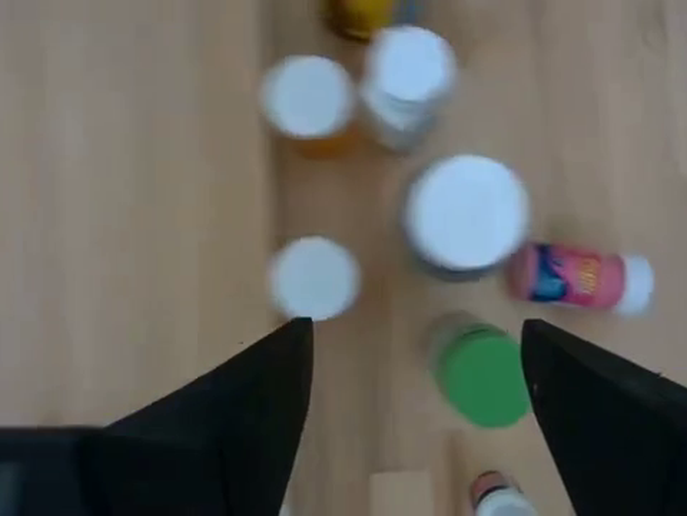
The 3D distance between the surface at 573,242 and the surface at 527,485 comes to 16.5 centimeters.
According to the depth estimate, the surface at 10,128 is 28.8 centimeters from the camera.
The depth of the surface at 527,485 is 29.7 centimeters.
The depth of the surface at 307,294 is 24.7 centimeters.
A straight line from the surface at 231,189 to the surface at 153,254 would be 5.8 centimeters long.
